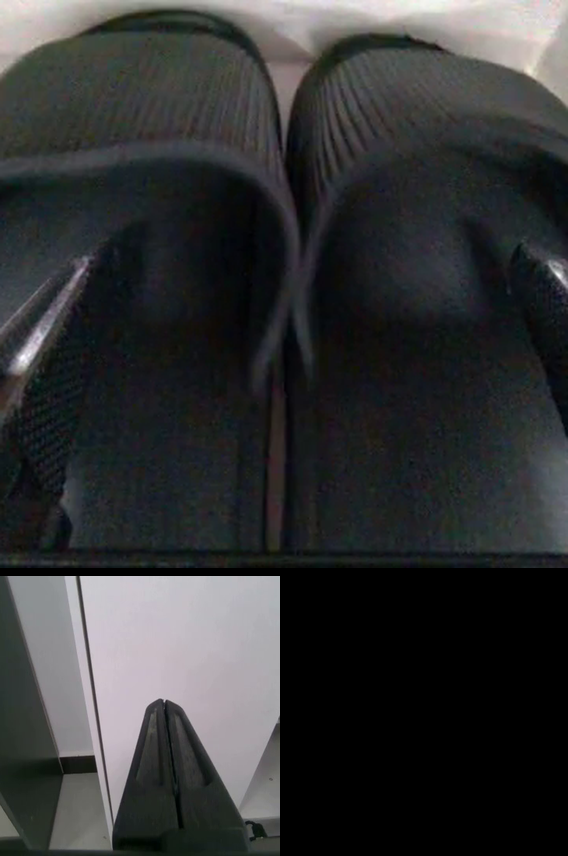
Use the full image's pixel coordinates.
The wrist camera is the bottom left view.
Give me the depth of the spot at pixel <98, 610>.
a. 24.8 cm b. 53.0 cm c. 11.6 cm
a. 24.8 cm
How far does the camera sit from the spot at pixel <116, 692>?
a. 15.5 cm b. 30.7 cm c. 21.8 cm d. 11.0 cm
b. 30.7 cm
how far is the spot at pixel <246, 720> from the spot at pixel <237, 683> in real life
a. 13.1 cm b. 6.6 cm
b. 6.6 cm
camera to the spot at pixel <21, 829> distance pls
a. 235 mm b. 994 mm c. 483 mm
c. 483 mm
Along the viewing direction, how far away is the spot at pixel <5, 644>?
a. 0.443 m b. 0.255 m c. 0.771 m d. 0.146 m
a. 0.443 m
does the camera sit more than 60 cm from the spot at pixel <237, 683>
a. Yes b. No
b. No
